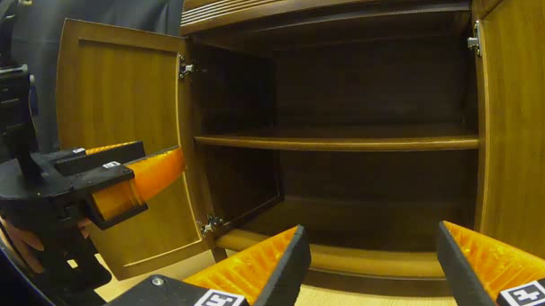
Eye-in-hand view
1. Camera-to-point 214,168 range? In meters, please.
0.702 metres.
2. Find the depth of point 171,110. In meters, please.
0.574 metres.
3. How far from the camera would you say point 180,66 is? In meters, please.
0.568 metres.
